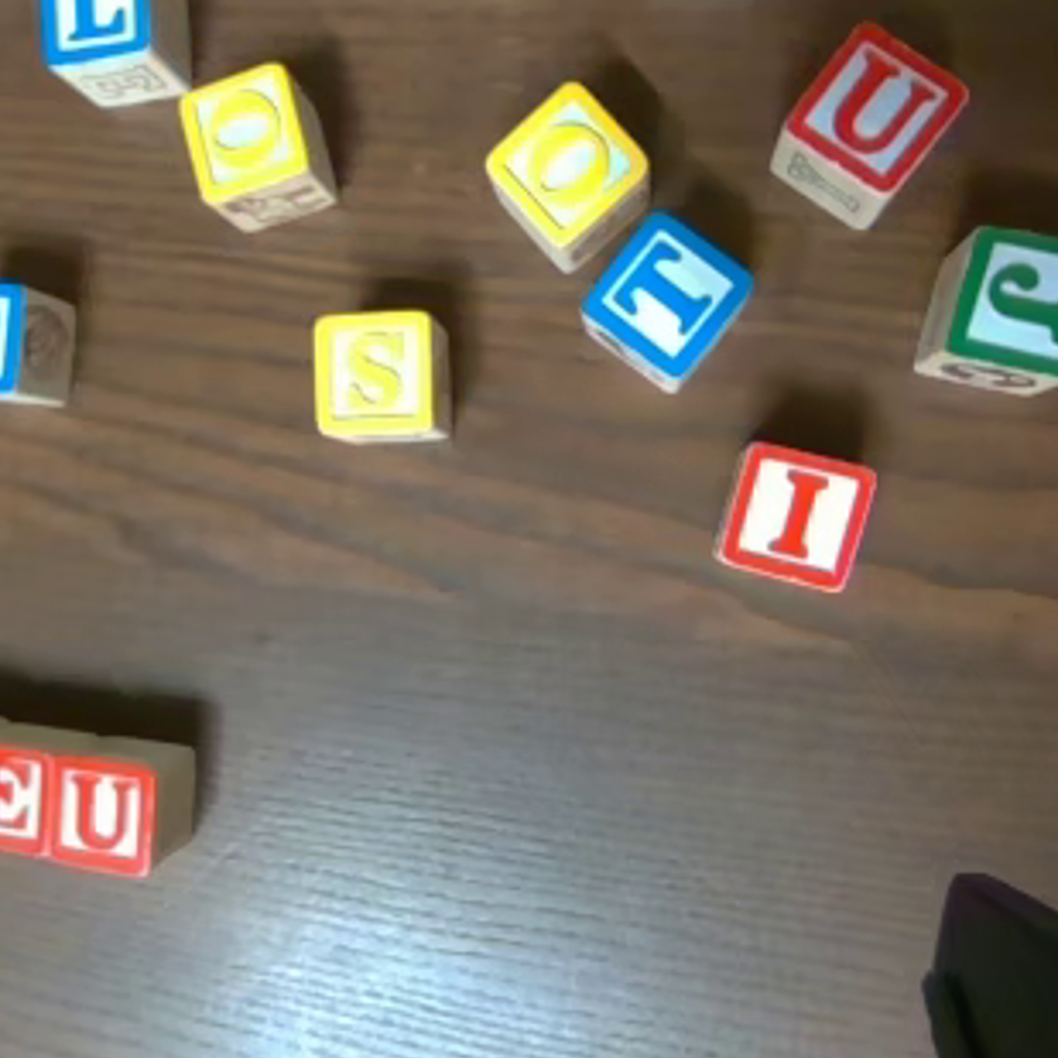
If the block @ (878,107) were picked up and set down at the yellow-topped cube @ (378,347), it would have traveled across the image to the left.
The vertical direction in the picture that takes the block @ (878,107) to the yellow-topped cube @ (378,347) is down.
